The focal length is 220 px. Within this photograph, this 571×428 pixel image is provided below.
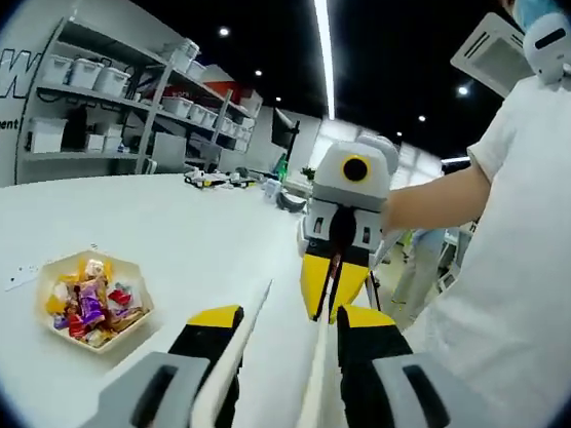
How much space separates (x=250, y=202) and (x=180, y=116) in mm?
1961

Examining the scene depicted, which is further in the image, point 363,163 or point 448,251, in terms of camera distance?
point 448,251

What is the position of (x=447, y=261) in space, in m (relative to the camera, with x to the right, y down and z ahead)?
(3.044, 0.902, 3.188)

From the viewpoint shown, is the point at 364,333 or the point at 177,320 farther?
the point at 177,320

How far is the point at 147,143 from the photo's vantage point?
6.926ft

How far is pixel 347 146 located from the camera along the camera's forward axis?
197 millimetres

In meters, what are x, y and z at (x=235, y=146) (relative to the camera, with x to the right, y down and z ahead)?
(-1.081, -1.462, 4.453)

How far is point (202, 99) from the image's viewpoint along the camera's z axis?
3.058 metres

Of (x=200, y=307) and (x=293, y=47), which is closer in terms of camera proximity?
(x=200, y=307)

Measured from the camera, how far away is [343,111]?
506.9cm

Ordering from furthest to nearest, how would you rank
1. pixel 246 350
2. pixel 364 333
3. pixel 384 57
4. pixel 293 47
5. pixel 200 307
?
1. pixel 293 47
2. pixel 384 57
3. pixel 200 307
4. pixel 246 350
5. pixel 364 333

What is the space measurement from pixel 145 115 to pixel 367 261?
3.024 meters

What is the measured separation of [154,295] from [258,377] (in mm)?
213

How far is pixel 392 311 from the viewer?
1.828 m

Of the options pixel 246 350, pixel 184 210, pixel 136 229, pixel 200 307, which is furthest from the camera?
pixel 184 210

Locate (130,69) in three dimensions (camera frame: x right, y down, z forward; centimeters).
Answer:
(-190.8, -176.3, 168.8)

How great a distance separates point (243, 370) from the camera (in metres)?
0.227

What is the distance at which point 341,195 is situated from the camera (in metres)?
0.214

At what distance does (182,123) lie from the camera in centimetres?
279.9

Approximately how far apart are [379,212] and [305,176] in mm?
3815

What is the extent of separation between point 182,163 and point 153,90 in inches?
44.76

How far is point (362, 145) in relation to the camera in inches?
7.90

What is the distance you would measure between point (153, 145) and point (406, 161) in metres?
5.574
